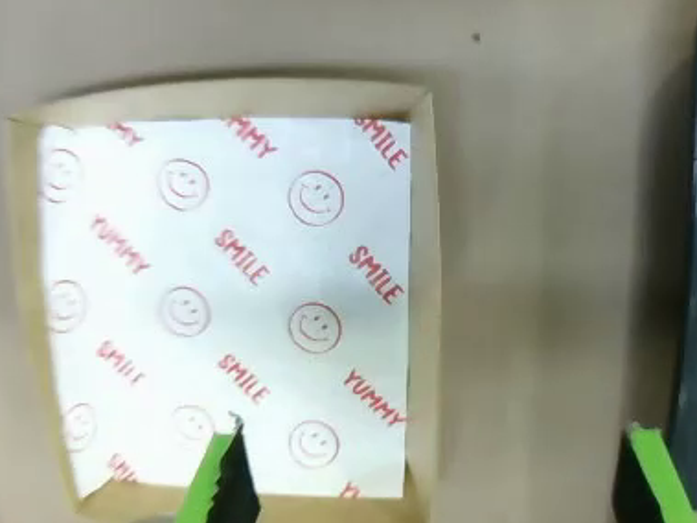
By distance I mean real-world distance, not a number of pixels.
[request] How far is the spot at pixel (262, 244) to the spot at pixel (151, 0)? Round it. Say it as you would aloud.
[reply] nine centimetres
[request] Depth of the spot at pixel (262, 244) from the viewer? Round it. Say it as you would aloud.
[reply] twenty-two centimetres
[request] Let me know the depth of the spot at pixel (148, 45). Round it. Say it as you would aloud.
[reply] twenty-one centimetres
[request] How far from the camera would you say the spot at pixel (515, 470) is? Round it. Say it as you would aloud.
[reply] twenty-three centimetres
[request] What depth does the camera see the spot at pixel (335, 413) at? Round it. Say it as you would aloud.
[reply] twenty-three centimetres
